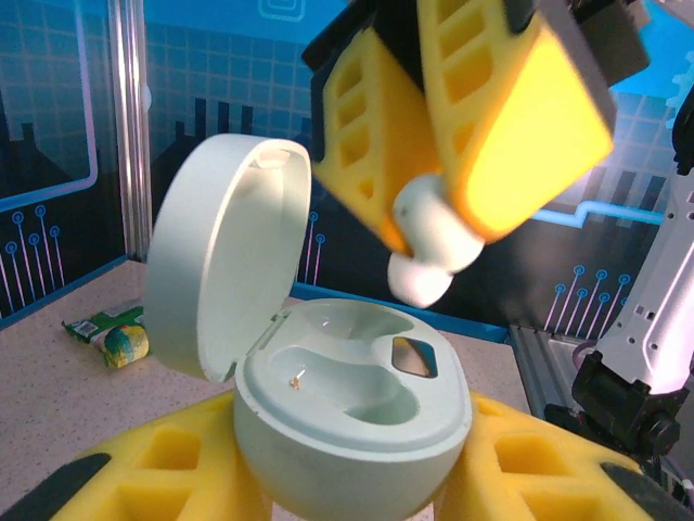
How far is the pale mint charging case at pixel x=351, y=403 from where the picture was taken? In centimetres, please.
It's about 7.0 cm away.
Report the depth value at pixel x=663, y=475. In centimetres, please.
Approximately 46.0 cm.
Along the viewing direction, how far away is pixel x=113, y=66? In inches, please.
Roughly 27.3 in from the viewpoint.
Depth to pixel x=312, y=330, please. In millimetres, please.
83 mm or so.
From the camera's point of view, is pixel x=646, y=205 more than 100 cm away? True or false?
False
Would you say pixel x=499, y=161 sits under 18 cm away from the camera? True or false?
True
